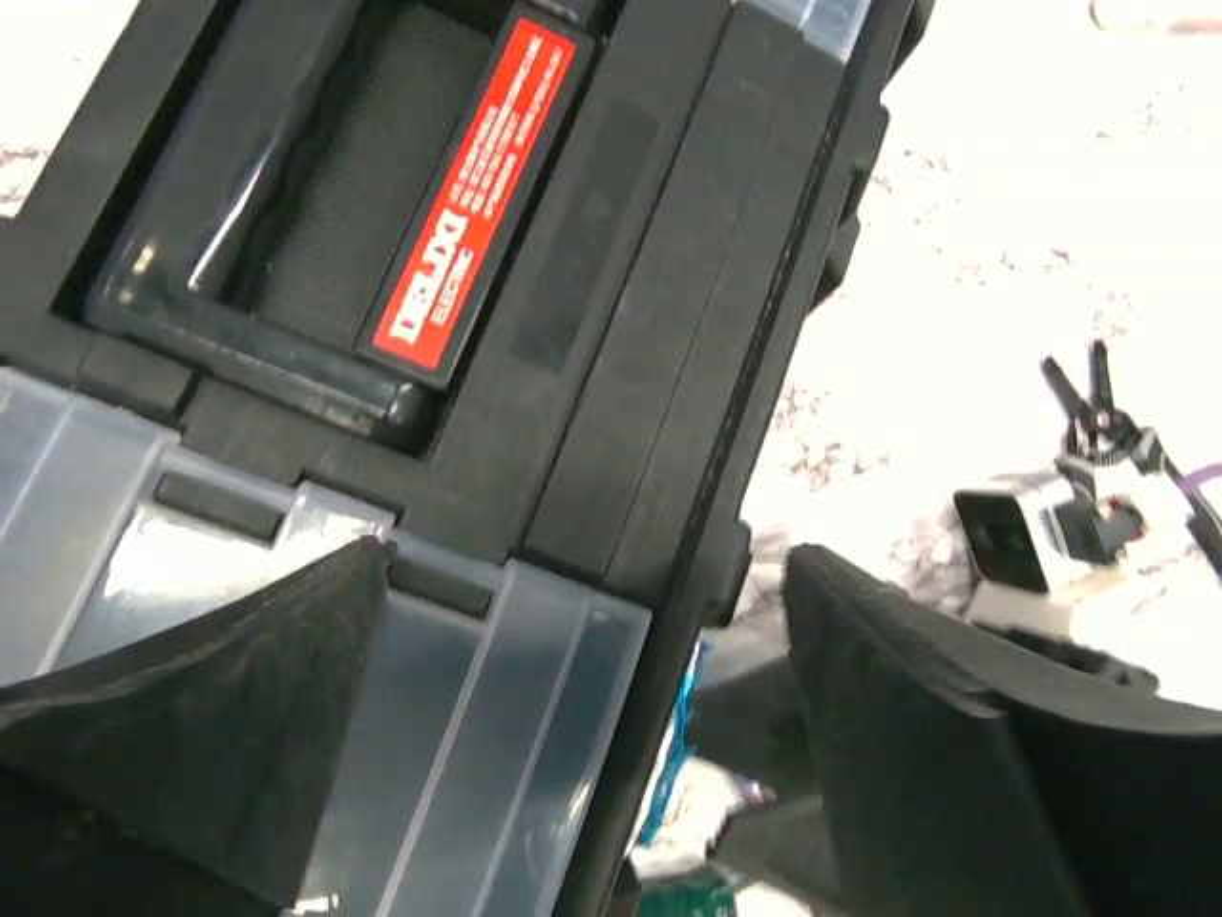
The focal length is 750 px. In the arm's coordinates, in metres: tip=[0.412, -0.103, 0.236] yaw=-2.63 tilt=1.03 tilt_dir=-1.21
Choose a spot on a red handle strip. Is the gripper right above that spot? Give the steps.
Red handle strip: at (480, 201)
Going straight down, the gripper lands at: (570, 563)
Offset right in the image: about -0.023 m
Offset up in the image: about 0.080 m
Image right, in the arm's axes = (cos(yaw), sin(yaw)) = (cos(-2.63), sin(-2.63)) = (-0.872, -0.490)
Image up, in the arm's axes = (-sin(yaw), cos(yaw)) = (0.490, -0.872)
Move = offset right * image right + offset up * image up = -0.023 * (-0.872, -0.490) + 0.080 * (0.490, -0.872) = (0.059, -0.058) m
New position = tip + move = (0.412, -0.103) + (0.059, -0.058) = (0.471, -0.161) m
Length of the move = sqrt(0.059^2 + (-0.058)^2) = 0.083 m
Lined up (within 0.02 m)? 0.083 >= 0.02, so no
